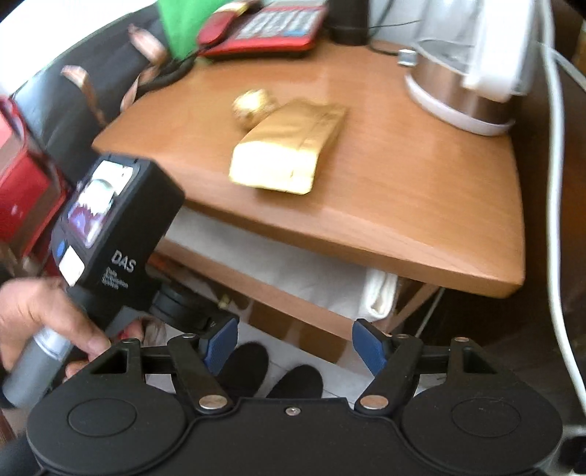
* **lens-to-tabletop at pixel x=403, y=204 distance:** 206 millimetres
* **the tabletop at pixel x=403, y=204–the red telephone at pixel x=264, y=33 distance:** 346 millimetres
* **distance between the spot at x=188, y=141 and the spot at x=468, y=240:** 286 millimetres
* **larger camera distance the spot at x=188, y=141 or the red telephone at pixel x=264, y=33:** the red telephone at pixel x=264, y=33
